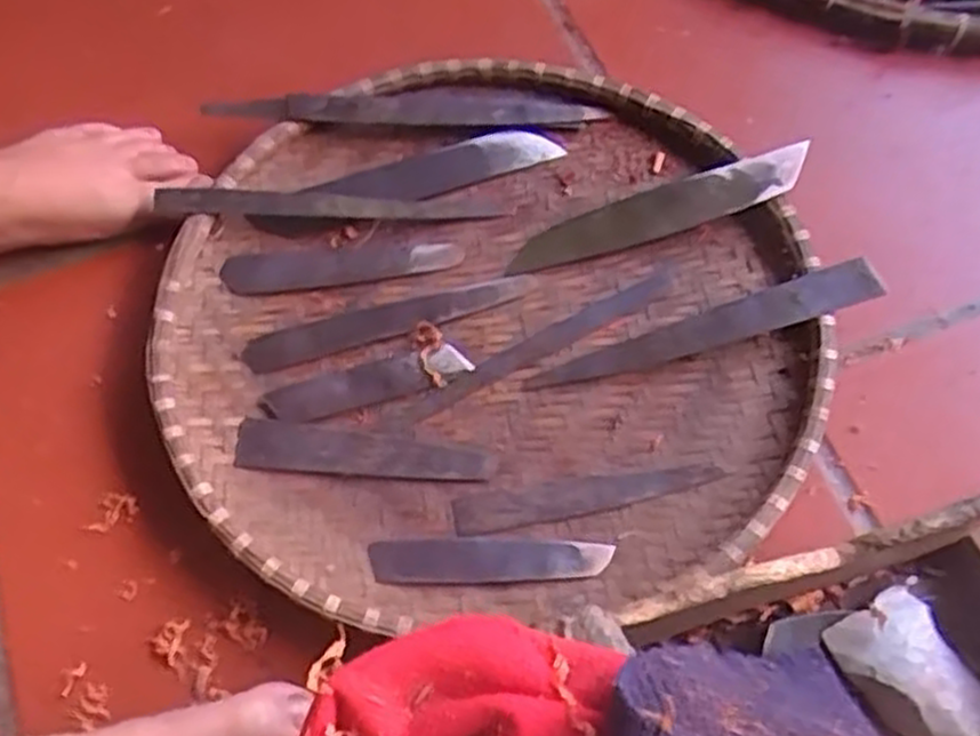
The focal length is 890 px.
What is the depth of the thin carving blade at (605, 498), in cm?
44.2
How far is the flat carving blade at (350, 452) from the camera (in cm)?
45.6
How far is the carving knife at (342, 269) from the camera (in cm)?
50.0
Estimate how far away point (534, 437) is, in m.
0.450
